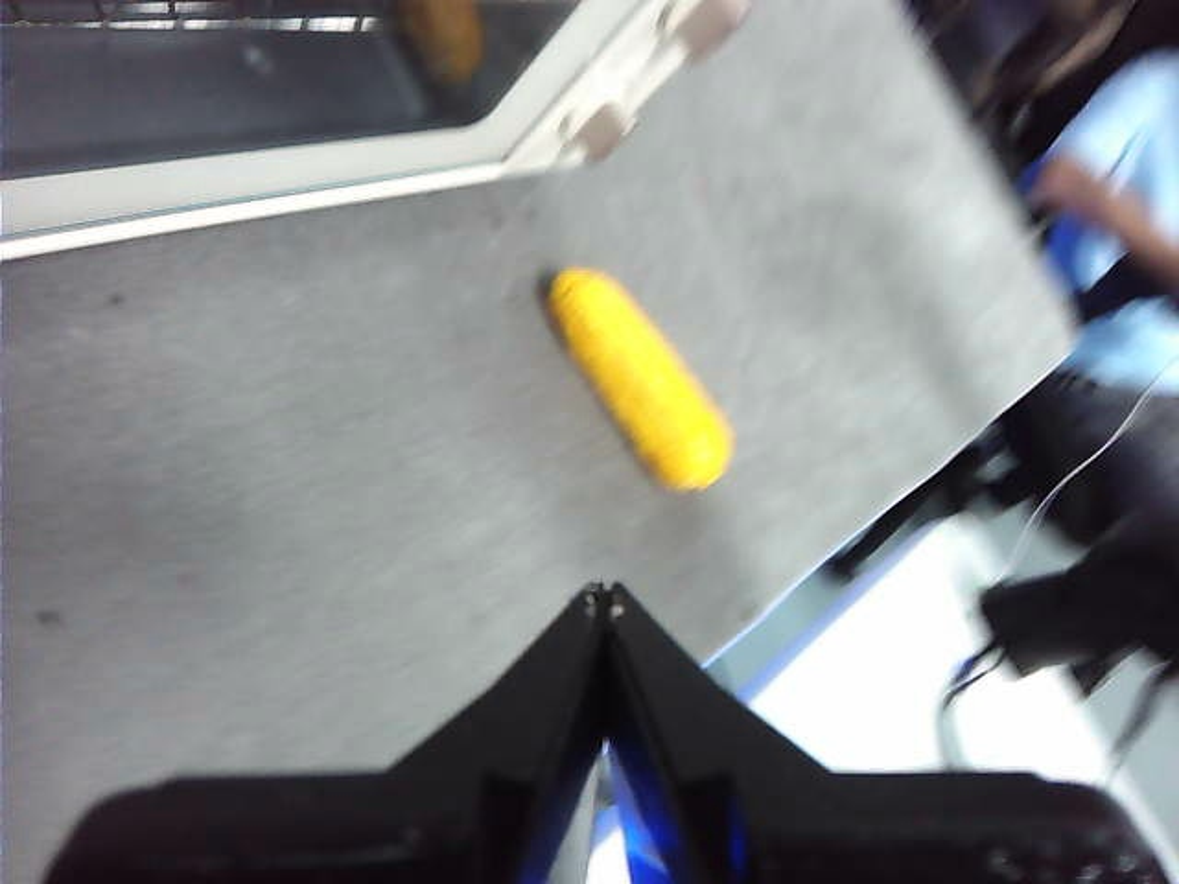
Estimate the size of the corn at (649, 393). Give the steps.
Physical size ≈ 13.5 cm
Edges: (560, 275), (714, 480)
Size in pixels = √((714 − 560)² + (480 − 275)²) = 256 px
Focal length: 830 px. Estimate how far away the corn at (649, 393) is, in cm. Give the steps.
Distance = focal length × physical size / size in pixels = 830 × 13.5 / 256 = 43.8 cm
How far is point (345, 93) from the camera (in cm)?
38.9
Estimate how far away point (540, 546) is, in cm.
39.0
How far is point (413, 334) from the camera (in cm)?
38.9
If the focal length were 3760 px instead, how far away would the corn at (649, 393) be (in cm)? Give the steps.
Distance = focal length × physical size / size in pixels = 3760 × 13.5 / 256 = 198.3 cm
